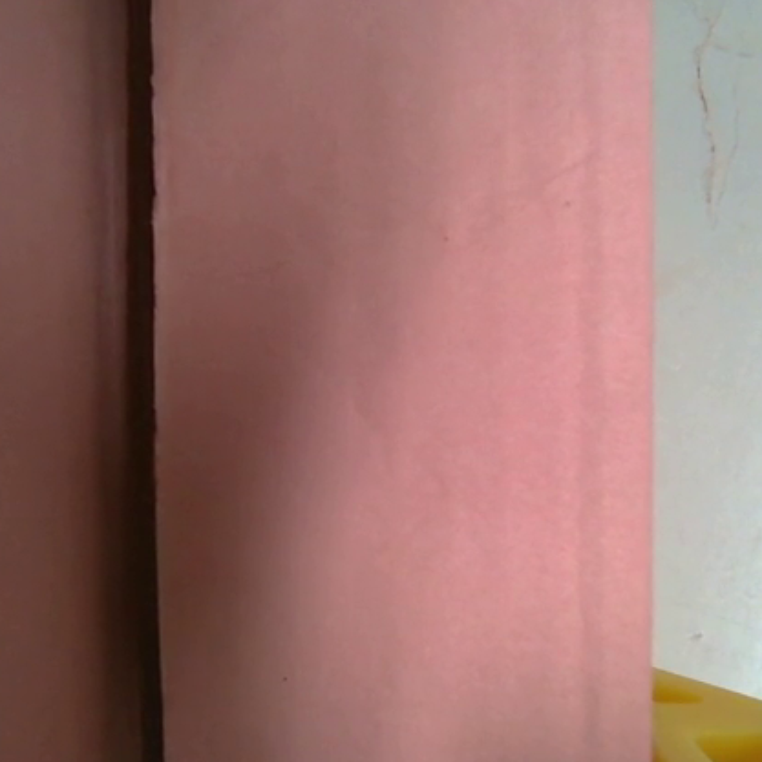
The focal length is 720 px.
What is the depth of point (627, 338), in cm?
5.9
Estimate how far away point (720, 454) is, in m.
0.16
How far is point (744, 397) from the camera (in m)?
0.16
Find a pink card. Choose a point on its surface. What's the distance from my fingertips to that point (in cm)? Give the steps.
Where the fingertips would meet: pixel (394, 695), depth ~ 9.4 cm
Pink card: pixel (404, 214), depth ~ 5.8 cm
Forward = object depth - fingertip depth = 5.8 - 9.4 = -3.6 cm
Right of the fingertips ~ 0.0 cm
Down from the fingertips ~ -5.2 cm
Distance = sqrt(forward**2 + right**2 + down**2) = sqrt((-3.6)**2 + 0.0**2 + (-5.2)**2) = 6.3 cm
